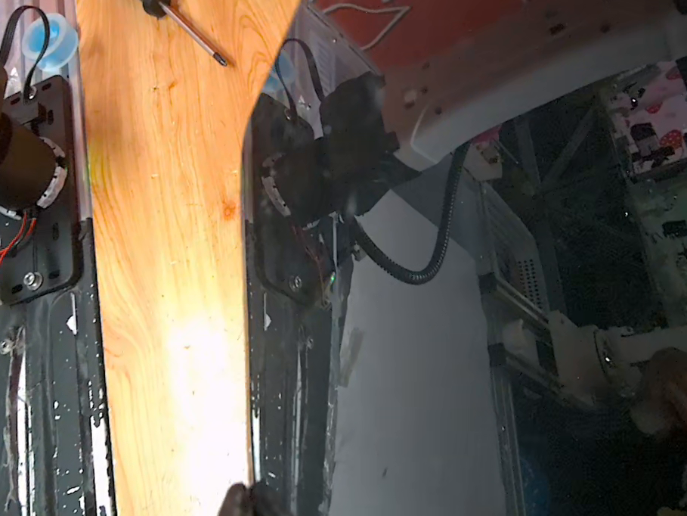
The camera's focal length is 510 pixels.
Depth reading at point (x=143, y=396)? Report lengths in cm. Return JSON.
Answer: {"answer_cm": 35}
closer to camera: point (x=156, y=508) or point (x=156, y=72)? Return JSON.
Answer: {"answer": "point (x=156, y=508)"}
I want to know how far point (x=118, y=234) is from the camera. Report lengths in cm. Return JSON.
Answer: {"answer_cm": 39}
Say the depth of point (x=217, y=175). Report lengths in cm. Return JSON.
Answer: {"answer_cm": 39}
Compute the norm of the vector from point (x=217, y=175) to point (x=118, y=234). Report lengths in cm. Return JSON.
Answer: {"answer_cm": 9}
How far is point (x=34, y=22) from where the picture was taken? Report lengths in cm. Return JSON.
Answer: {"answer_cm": 46}
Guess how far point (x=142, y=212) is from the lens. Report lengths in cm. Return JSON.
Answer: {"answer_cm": 40}
